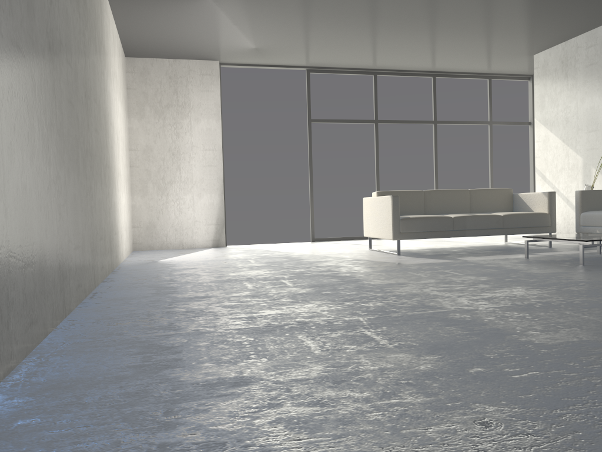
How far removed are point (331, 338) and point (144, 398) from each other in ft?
2.57

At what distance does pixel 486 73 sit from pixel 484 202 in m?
3.06

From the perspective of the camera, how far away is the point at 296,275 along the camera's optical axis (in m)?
3.81

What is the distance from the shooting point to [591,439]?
1.06m

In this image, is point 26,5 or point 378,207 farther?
point 378,207

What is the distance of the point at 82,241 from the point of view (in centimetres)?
303

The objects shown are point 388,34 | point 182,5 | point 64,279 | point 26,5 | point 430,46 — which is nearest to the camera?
point 26,5

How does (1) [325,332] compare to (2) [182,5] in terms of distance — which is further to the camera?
(2) [182,5]

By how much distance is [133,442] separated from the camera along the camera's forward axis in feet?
3.64

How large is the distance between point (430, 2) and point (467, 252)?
2517 millimetres

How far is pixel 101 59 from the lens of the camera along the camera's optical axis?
4226 mm

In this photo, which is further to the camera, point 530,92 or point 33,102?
point 530,92

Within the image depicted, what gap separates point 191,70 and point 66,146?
4.56 meters

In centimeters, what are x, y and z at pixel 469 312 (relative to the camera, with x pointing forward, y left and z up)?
(234, -76, -39)

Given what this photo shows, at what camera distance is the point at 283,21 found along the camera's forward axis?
18.4ft

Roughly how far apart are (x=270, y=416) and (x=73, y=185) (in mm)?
2059

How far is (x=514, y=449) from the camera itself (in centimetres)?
103

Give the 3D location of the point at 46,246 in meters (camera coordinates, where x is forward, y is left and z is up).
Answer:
(2.17, 1.06, -0.09)

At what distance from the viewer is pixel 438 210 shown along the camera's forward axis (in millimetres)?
5857

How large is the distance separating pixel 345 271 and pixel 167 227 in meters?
3.61

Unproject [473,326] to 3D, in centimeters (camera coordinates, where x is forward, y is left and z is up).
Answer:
(206, -68, -40)

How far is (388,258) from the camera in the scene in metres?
4.90

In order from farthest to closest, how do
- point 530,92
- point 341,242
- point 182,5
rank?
1. point 530,92
2. point 341,242
3. point 182,5
